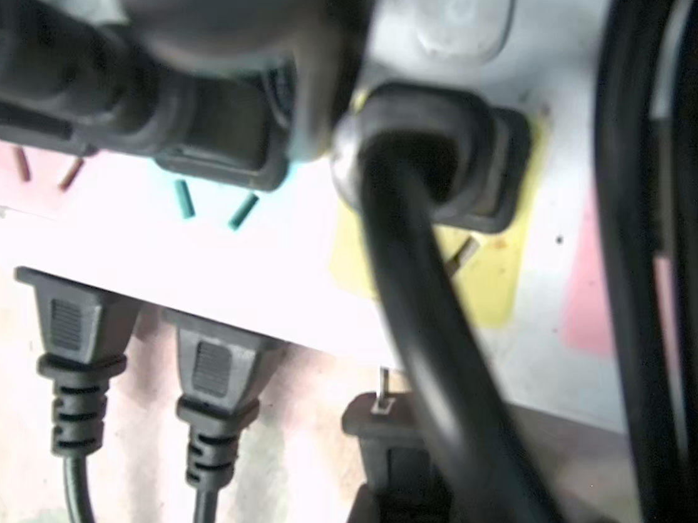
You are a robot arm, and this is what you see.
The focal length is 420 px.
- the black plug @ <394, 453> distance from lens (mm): 83
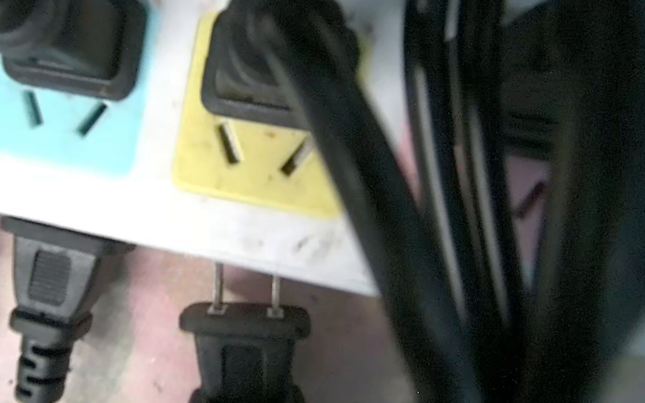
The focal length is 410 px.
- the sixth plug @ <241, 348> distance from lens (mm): 82
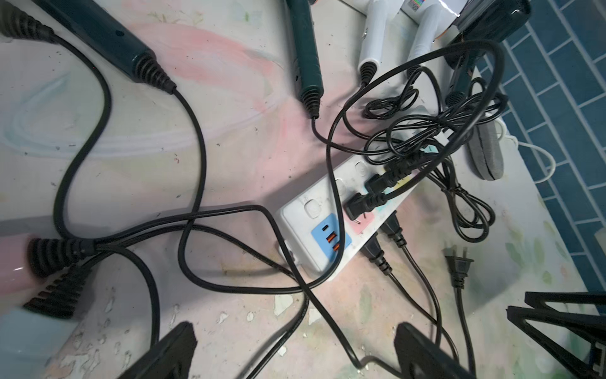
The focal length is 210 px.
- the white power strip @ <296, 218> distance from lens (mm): 198
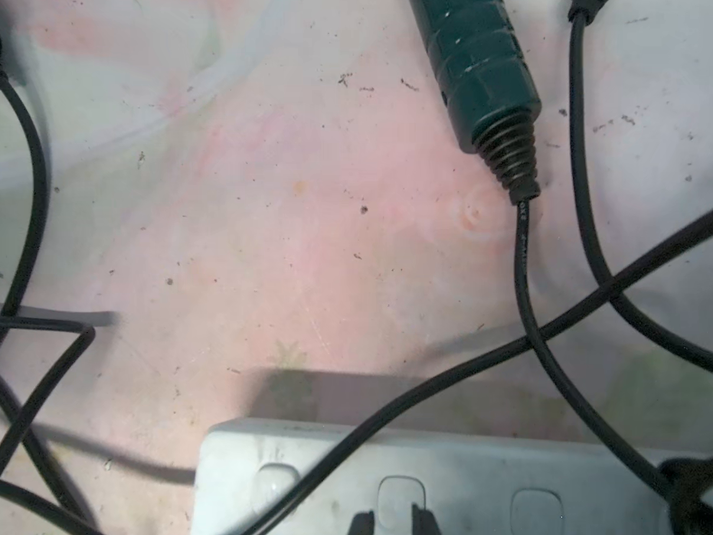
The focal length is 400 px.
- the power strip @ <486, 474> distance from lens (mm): 119
